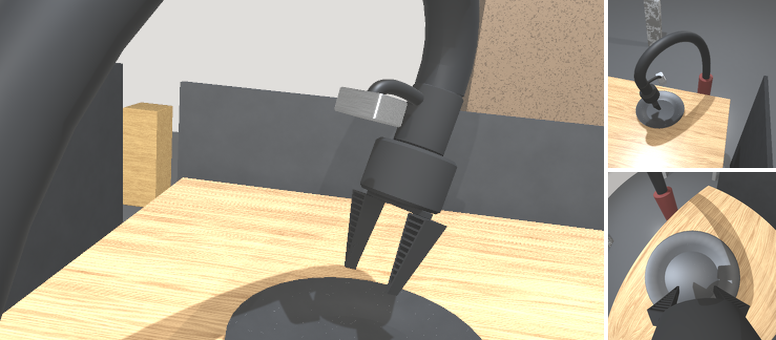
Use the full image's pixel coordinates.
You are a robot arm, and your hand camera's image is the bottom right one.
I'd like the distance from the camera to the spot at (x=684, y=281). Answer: 0.230 m
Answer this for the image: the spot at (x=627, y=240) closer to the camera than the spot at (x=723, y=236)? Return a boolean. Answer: false
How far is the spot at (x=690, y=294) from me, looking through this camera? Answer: 0.222 m
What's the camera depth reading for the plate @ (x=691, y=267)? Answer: 0.237 m
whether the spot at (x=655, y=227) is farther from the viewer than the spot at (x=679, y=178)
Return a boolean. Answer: false
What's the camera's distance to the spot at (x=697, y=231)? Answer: 0.236 m
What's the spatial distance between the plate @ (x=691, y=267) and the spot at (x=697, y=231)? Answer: 0.101 m
